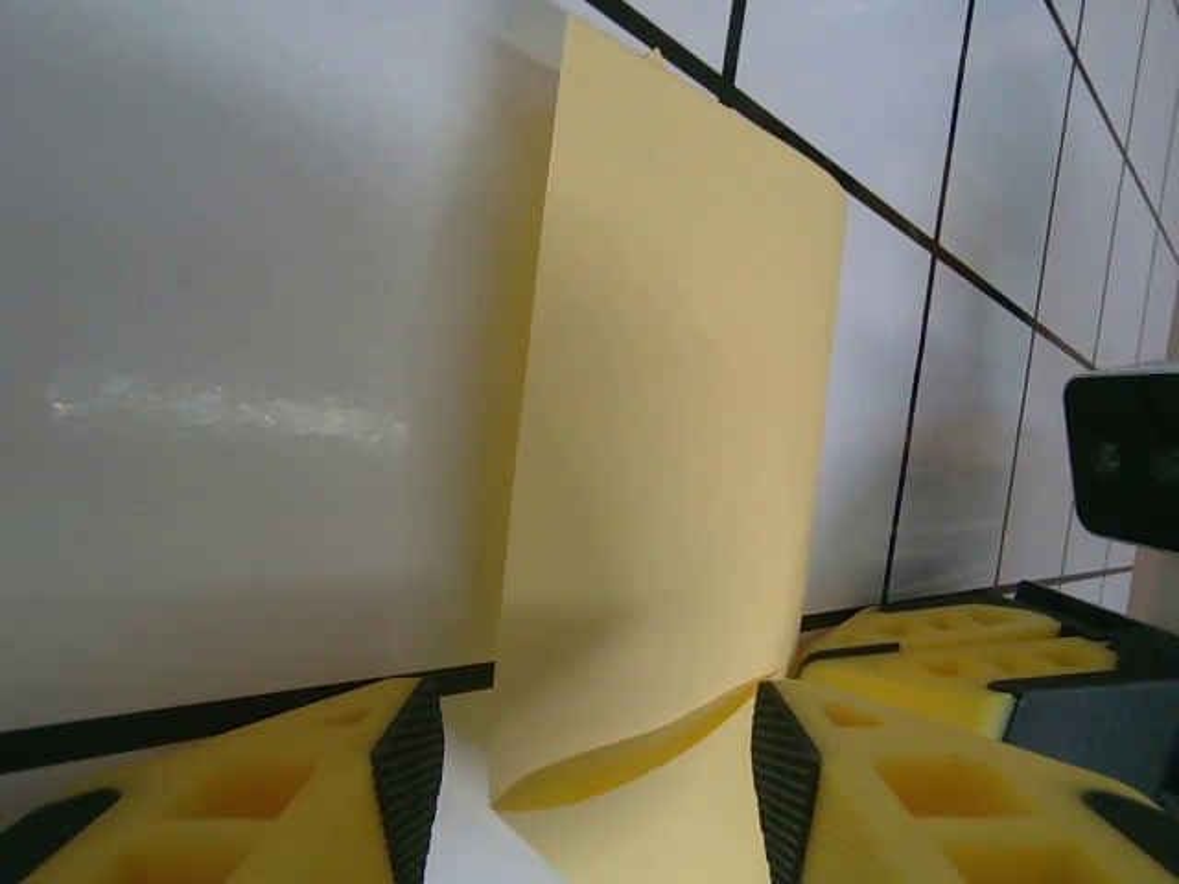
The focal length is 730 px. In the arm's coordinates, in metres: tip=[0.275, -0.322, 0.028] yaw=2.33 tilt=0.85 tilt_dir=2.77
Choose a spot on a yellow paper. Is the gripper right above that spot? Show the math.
Yellow paper: pixel (693, 234)
Spot straight below the gripper: (526, 678)
Offset right in the image ~ 0.033 m
Offset up in the image ~ 0.064 m
Image right, in the arm's axes = (cos(yaw), sin(yaw)) = (cos(2.33), sin(2.33)) = (-0.688, 0.725)
Image up, in the arm's axes = (-sin(yaw), cos(yaw)) = (-0.725, -0.688)
Move = offset right * image right + offset up * image up = 0.033 * (-0.688, 0.725) + 0.064 * (-0.725, -0.688) = (-0.069, -0.020) m
Goal = tip + move = (0.275, -0.322) + (-0.069, -0.020) = (0.206, -0.342) m
Distance to move = sqrt((-0.069)**2 + (-0.020)**2) = 0.072 m
Lined up (within 0.02 m)? 0.072 >= 0.02, so no
